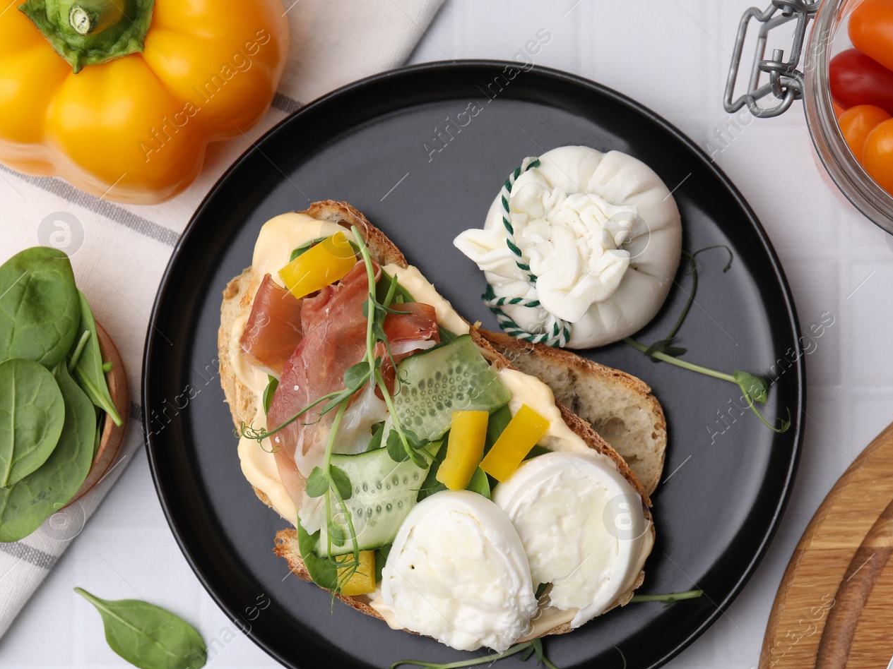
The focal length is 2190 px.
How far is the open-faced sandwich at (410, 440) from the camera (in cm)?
76.9
